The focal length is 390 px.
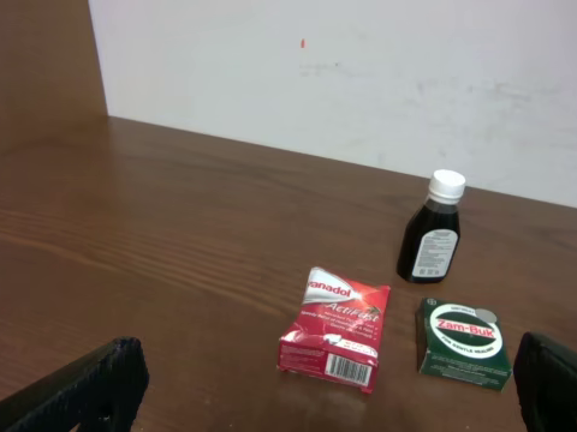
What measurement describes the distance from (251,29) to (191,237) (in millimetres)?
332

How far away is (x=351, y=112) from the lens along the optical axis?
58.1 centimetres

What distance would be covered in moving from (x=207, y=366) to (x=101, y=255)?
17.7 centimetres

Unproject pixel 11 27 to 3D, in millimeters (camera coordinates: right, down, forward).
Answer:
(-367, -252, 549)

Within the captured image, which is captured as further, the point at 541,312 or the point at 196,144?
the point at 196,144

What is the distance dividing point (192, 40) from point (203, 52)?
23 millimetres

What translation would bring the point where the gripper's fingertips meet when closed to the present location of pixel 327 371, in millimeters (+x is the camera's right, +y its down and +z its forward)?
(20, 76, 178)

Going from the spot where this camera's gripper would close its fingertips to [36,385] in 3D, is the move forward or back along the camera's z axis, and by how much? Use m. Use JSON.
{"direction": "back", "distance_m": 0.024}

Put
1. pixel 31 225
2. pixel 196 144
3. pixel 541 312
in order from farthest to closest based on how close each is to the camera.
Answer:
pixel 196 144
pixel 31 225
pixel 541 312

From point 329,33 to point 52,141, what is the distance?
0.45m

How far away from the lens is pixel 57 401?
69 millimetres

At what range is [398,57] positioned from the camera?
1.713ft

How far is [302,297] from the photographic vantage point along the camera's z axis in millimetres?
355

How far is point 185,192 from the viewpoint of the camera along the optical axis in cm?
51.0

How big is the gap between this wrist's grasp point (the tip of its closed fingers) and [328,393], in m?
0.20

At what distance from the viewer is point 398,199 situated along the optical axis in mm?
529

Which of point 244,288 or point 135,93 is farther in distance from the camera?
point 135,93

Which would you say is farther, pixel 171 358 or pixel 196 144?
pixel 196 144

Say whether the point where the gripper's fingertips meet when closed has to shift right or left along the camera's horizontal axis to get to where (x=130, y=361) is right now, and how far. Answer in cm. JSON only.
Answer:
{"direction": "left", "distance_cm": 4.3}

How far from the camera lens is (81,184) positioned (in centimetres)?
51.3

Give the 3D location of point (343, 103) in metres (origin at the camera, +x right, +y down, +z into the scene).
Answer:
(0.082, -0.168, 0.579)

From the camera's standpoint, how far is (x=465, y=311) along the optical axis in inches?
12.16

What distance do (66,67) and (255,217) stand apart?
1.381 ft

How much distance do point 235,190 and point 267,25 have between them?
0.806 feet

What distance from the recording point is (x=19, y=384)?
0.892 ft

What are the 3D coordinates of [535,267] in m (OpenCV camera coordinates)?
(0.275, 0.057, 0.411)

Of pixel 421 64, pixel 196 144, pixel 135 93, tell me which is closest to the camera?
pixel 421 64
